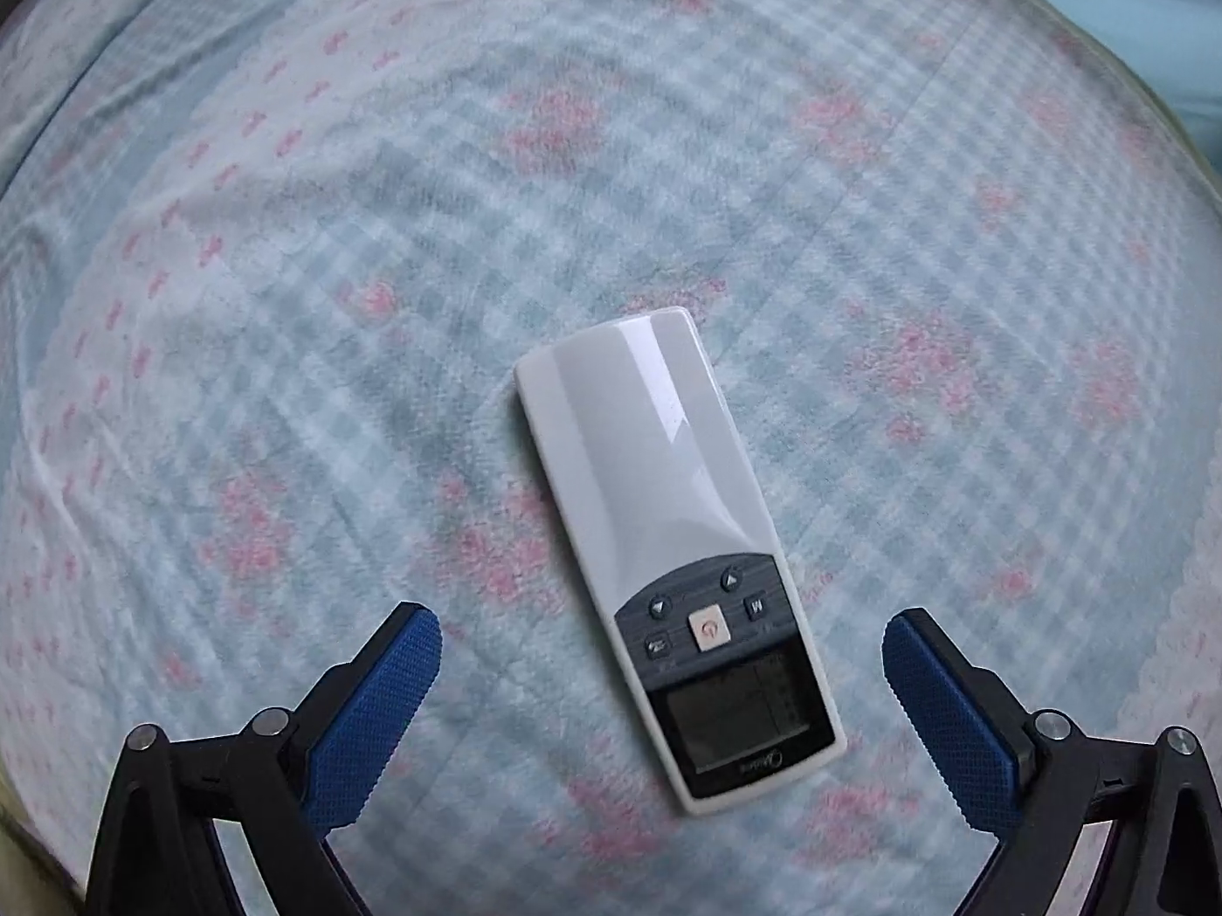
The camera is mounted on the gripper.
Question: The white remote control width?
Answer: About 2.2 inches.

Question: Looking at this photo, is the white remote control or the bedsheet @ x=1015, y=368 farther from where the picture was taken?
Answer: The bedsheet.

